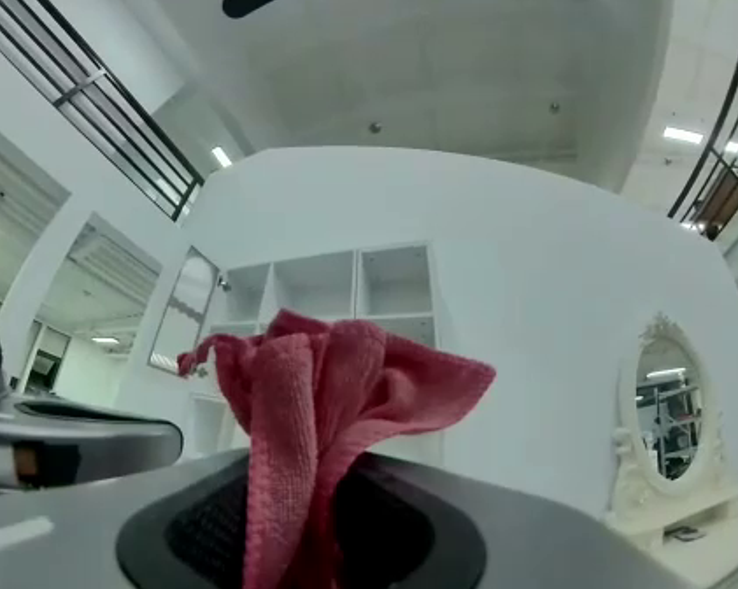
Query: Tell me if pixel (297, 148) is beyond 10 ft from the camera. Return a boolean.
Result: False
Query: Find the distance between pixel (176, 170) and the camera.
Result: Roughly 7.1 ft
Query: What's the depth of pixel (425, 93) in this frame?
Result: Roughly 11.6 ft
